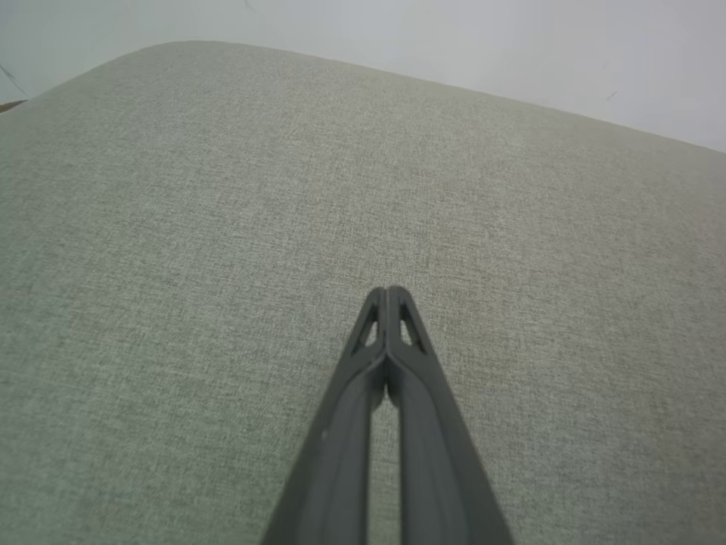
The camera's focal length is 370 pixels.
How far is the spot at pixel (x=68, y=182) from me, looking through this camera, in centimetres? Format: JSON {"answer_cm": 18.7}
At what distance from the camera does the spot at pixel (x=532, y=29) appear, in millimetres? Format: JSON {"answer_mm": 482}
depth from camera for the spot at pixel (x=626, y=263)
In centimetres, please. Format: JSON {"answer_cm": 19.4}
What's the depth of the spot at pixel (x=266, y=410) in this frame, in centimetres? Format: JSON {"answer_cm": 13.0}
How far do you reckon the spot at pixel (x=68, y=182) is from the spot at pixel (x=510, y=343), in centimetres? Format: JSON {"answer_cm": 22.5}
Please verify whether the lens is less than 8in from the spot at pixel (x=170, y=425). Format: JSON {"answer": true}
